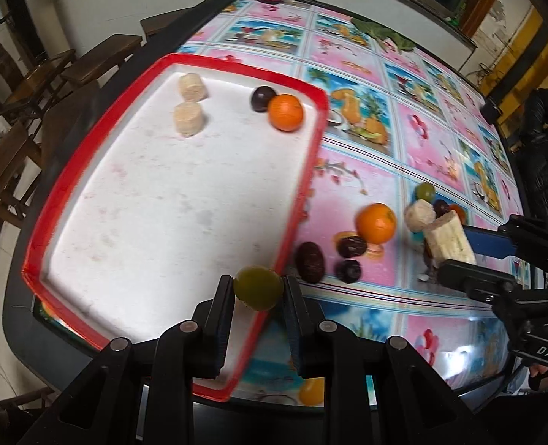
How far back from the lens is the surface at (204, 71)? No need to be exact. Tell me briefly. Roughly 9in.
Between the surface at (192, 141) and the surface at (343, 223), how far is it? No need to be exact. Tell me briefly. The distance is about 6in.
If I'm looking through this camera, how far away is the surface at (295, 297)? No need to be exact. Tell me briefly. 4in.
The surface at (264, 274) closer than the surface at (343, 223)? yes
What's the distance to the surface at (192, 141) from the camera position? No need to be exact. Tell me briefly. Depth: 8in.
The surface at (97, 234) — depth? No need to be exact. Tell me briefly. Roughly 6in from the viewpoint.
